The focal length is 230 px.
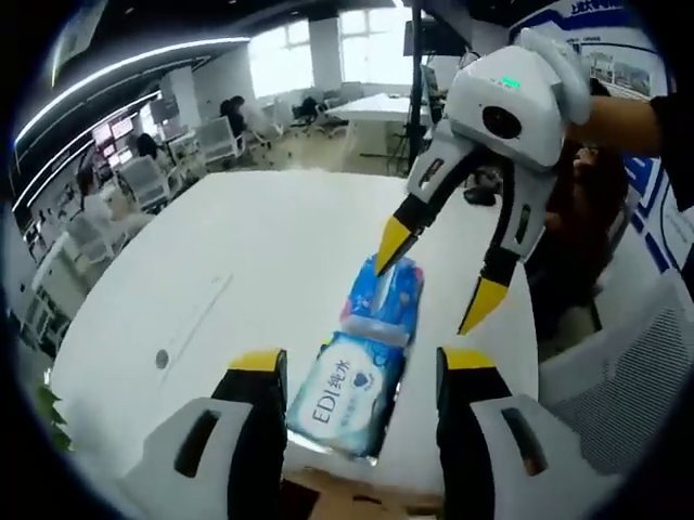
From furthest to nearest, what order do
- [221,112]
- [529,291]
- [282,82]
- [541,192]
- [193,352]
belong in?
1. [282,82]
2. [221,112]
3. [529,291]
4. [193,352]
5. [541,192]

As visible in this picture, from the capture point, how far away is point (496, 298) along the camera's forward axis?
0.136 meters

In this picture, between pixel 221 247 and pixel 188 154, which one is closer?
pixel 221 247

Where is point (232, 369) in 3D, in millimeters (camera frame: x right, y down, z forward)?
(-54, 51, 79)

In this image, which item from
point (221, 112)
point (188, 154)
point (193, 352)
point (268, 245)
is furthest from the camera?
point (188, 154)

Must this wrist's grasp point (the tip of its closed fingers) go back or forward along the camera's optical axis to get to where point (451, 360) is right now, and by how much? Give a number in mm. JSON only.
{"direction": "back", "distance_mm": 32}

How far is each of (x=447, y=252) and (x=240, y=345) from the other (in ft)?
1.331

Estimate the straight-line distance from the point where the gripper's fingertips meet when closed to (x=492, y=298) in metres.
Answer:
0.099

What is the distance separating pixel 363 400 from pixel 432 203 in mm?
190

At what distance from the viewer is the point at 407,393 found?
24.9 cm

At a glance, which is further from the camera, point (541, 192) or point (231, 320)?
point (231, 320)

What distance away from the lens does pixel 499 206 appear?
543mm

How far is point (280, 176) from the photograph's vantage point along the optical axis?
0.737 meters

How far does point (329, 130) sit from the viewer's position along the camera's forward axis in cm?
382.9

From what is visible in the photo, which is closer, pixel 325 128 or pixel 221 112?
pixel 221 112

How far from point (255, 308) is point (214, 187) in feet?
2.094

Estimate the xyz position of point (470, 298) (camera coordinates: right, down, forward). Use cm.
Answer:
(18.9, 7.8, 34.8)

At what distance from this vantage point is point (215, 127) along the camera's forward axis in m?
2.041

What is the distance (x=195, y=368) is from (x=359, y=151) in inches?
116.83

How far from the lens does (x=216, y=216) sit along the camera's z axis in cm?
58.0

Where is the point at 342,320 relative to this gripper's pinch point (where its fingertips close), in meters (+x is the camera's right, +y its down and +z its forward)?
(-0.017, 0.040, 0.173)

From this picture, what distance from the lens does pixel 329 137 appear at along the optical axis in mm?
3545

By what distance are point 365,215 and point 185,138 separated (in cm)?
368.5

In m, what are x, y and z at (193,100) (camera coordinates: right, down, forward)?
(-4.236, -3.935, 3.809)

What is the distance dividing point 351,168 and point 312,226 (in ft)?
7.163

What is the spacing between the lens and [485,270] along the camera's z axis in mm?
139

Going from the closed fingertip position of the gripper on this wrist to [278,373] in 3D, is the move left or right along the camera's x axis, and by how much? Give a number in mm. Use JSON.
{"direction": "left", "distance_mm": 31}
